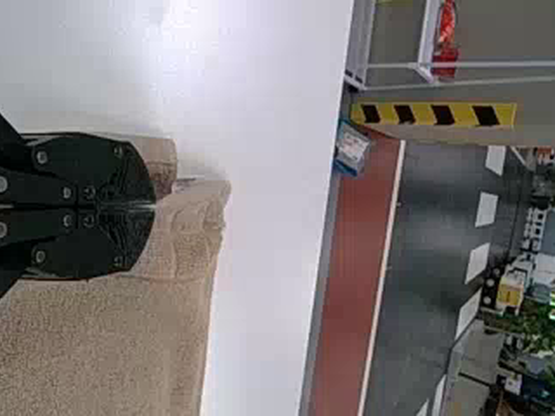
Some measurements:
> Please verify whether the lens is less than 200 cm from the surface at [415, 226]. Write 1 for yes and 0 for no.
0
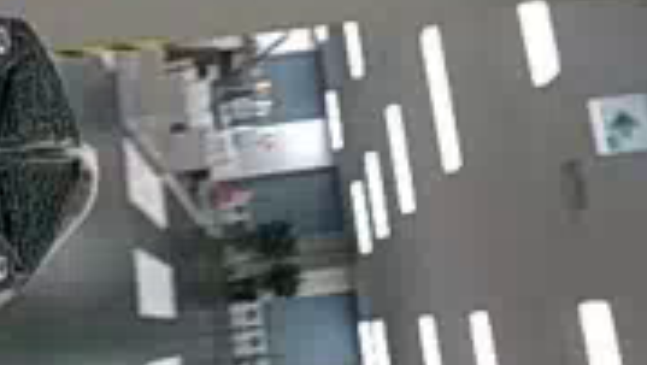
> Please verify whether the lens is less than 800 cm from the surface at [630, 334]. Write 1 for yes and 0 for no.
1
